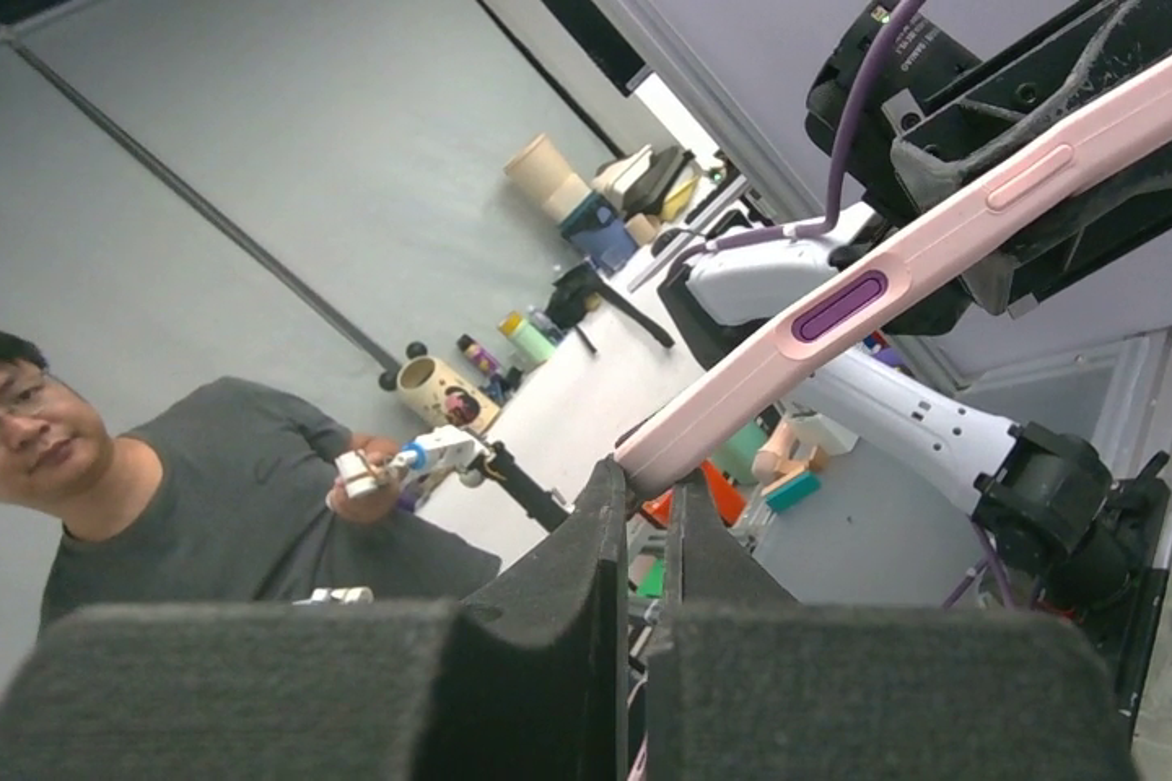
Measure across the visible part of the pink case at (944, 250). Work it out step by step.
Actual size ≈ 1.3 cm
Edge pixels: (922, 216), (959, 272)
Size in pixels = sqrt((959 - 922)^2 + (272 - 216)^2) = 67 px
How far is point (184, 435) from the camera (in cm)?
100.7
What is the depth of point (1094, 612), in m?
0.528
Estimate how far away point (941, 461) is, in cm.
50.4
